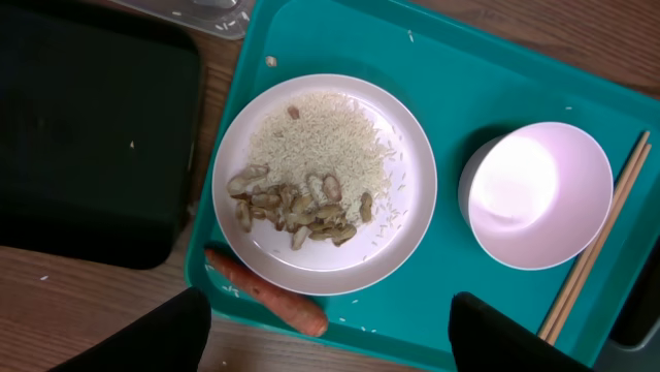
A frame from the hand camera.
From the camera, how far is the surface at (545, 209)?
30.7 cm.

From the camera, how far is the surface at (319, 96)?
27.8 cm.

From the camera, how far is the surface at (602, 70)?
29.7 cm.

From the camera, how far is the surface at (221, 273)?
29.3 cm.

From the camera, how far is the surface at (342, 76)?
26.6 cm.

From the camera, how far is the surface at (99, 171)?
28.2 cm.

